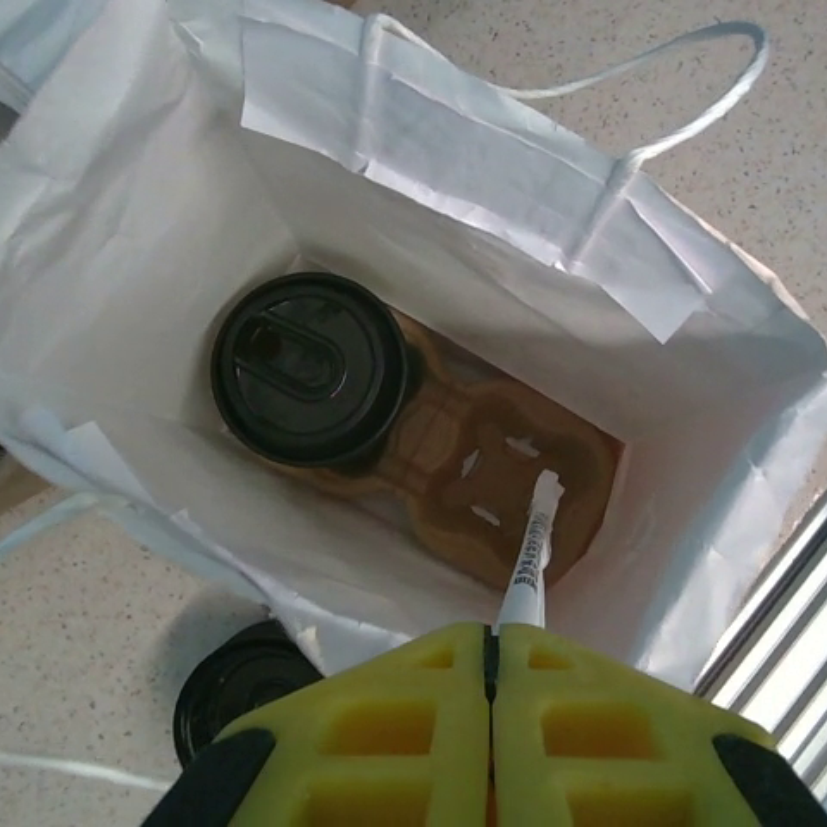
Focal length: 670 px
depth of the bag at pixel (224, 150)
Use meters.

~0.239m.

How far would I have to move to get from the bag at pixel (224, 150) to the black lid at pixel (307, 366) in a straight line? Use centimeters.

~9.3cm.

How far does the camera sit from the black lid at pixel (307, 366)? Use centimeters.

~29.3cm.

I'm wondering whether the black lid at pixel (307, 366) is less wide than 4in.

Yes.

